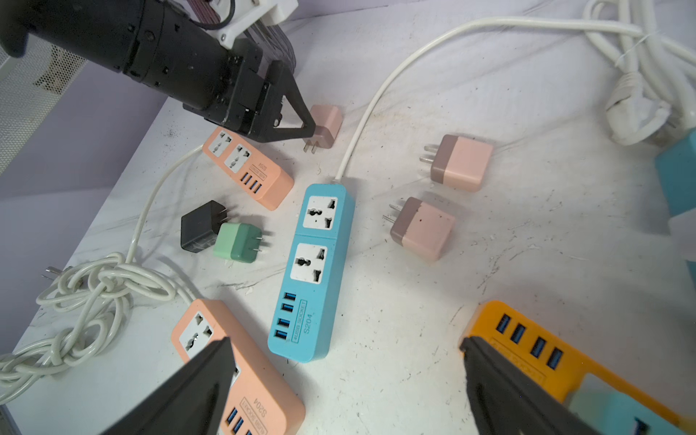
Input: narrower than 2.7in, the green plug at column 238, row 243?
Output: Yes
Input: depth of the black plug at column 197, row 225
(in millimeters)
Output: 314mm
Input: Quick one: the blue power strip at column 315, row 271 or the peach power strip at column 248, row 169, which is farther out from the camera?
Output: The peach power strip
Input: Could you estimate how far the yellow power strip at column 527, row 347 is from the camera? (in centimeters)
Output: 16.3cm
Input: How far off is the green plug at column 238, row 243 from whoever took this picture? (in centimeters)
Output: 28.1cm
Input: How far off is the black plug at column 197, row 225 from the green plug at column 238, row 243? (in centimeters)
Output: 7.7cm
